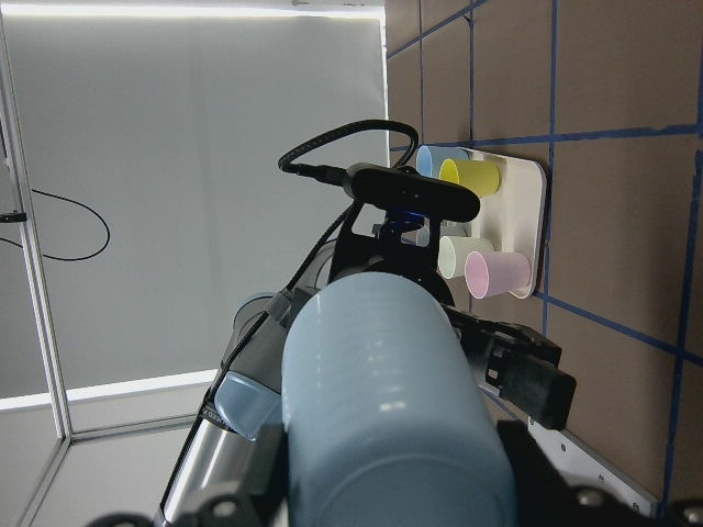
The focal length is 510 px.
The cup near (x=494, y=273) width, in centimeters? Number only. 6.6
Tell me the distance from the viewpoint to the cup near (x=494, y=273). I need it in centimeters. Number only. 78.9
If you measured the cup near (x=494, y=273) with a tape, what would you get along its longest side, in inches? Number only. 4.0
